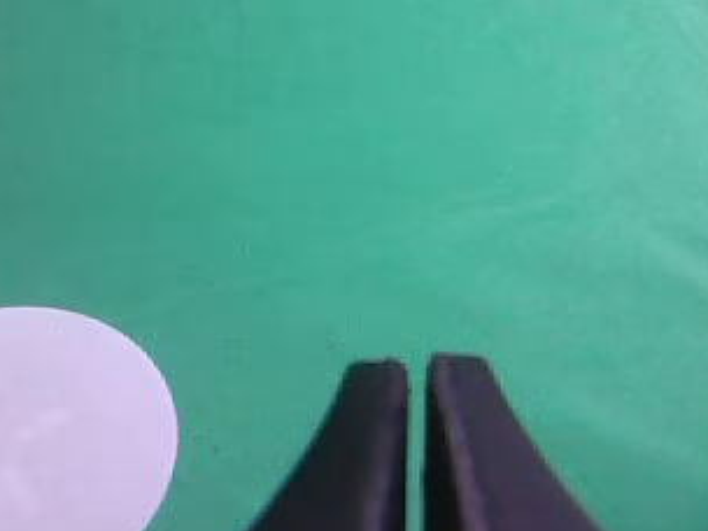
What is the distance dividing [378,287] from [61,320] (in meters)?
0.118

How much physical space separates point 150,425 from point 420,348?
99 millimetres

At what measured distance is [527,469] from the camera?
0.312 feet

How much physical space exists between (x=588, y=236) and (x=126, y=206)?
19.0 centimetres

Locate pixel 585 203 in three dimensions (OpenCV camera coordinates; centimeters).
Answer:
(9.5, -2.5, 46.4)

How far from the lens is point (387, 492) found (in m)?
0.092

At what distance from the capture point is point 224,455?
0.401m

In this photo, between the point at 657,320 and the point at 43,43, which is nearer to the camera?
the point at 657,320

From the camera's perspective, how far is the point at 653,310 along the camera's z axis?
1.402 feet

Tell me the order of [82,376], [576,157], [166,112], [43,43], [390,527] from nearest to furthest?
1. [390,527]
2. [82,376]
3. [576,157]
4. [166,112]
5. [43,43]

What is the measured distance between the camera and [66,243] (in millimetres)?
470

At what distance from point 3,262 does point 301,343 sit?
0.129m

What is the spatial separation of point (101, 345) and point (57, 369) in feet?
0.057

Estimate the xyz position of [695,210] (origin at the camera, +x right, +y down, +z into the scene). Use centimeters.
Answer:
(13.8, -2.2, 45.7)

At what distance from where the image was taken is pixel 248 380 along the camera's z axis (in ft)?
1.379

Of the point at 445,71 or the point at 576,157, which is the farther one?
the point at 445,71

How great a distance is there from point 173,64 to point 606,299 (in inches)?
9.32

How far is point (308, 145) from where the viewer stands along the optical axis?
1.633 feet

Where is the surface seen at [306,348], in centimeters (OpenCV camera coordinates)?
(-1.7, 3.0, 42.8)

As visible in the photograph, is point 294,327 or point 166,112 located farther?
point 166,112

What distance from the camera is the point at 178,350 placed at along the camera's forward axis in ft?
1.416

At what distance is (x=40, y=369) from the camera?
0.421 metres

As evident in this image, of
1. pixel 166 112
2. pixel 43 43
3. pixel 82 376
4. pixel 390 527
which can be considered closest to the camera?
pixel 390 527
